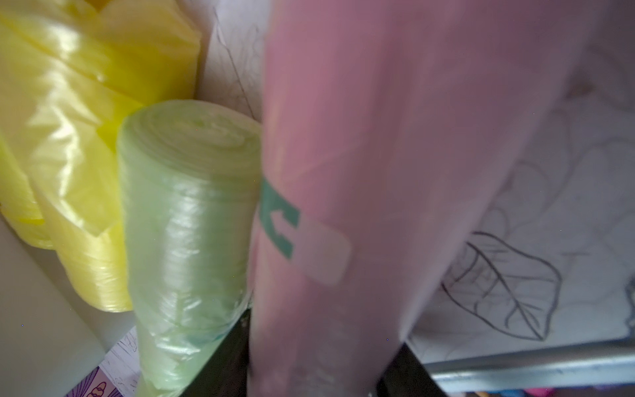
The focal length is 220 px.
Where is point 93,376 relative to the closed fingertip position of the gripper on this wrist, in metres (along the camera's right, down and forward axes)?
(-0.489, 0.327, 0.402)

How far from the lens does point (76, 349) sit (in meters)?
0.14

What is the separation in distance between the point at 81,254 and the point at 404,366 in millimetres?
121

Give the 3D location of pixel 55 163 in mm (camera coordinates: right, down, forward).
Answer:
(-72, -8, 62)

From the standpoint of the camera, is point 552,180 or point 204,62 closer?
point 552,180

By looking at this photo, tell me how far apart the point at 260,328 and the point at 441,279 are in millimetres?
63

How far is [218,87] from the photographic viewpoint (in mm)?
88

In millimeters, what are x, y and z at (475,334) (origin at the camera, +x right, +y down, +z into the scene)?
(59, 47, 80)

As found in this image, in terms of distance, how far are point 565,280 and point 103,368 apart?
0.73m

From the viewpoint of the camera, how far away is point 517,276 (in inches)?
2.68

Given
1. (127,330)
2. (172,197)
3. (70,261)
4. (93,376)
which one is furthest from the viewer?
(93,376)

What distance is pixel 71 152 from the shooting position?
0.06 m

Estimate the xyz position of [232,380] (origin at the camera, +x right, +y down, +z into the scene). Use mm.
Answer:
(-22, 47, 61)

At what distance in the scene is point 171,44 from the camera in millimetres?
65

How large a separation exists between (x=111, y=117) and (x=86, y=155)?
0.042 ft

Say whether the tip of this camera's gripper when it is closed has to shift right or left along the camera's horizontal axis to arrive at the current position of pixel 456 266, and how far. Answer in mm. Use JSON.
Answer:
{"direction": "right", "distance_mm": 48}

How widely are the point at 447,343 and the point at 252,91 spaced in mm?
117

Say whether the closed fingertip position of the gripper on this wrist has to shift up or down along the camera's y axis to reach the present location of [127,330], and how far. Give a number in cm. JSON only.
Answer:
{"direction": "down", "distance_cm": 4.4}

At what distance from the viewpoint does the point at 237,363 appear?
0.214 ft

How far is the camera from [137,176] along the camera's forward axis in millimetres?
53

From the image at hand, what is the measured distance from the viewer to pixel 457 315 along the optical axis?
0.08 meters

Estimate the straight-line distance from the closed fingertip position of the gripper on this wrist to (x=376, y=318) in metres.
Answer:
0.05

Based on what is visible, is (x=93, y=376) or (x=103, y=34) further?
(x=93, y=376)

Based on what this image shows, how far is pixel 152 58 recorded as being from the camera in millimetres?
63

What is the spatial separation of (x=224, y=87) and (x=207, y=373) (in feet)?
0.29

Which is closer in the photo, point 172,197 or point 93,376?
point 172,197

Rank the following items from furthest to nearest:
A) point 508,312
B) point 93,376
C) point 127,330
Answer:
point 93,376 → point 127,330 → point 508,312
